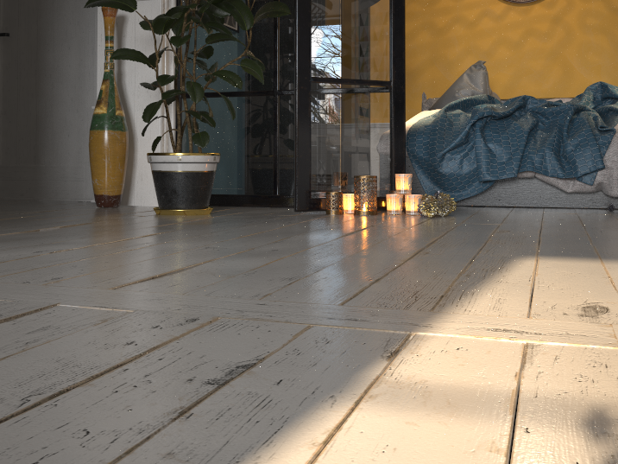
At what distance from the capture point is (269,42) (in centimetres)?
417

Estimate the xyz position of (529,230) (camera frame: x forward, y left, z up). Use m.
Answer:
(2.92, -0.82, 0.01)

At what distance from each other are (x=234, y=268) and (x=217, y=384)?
38.4 inches

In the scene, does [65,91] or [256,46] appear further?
[65,91]

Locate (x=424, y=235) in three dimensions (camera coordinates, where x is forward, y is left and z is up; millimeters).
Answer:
(2668, -395, -9)

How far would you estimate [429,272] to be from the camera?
1803 millimetres

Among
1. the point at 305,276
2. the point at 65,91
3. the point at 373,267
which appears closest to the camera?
the point at 305,276

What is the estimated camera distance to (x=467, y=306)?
1.39m

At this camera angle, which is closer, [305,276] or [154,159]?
[305,276]

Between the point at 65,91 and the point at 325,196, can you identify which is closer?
the point at 325,196

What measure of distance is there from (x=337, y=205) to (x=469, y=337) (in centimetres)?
269

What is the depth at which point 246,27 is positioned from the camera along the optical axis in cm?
379

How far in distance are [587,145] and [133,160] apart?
97.8 inches

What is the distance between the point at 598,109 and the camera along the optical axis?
446cm

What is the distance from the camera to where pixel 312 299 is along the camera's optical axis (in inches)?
56.5

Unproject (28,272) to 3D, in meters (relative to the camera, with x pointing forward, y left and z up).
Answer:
(1.74, 0.64, -0.09)

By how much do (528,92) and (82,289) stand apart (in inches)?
215

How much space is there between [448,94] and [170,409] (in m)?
5.11

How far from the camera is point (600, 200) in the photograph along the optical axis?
4.22 m

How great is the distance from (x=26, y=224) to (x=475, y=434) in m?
2.64

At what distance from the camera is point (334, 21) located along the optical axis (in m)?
3.75

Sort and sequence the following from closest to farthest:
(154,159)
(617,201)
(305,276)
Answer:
(305,276) < (154,159) < (617,201)

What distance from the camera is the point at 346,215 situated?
12.0ft
